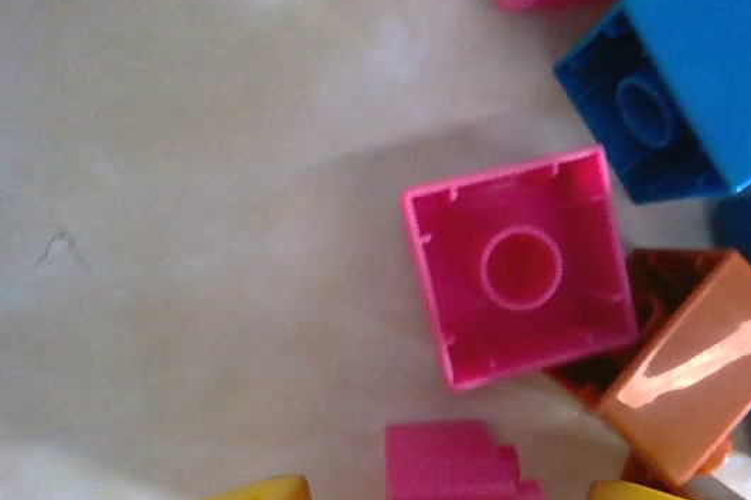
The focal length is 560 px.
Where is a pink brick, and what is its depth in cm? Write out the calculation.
Pixel: (517, 252)
Opposite edges: (500, 169), (544, 367)
Apparent size = √((544 − 500)² + (367 − 169)²) = 203 px
True size ≈ 3.1 cm
Depth = focal length × true size ÷ apparent size = 560 × 3.1 ÷ 203 = 8.6 cm
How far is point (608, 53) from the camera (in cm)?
9.2
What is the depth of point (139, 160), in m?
0.099
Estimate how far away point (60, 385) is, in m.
0.102
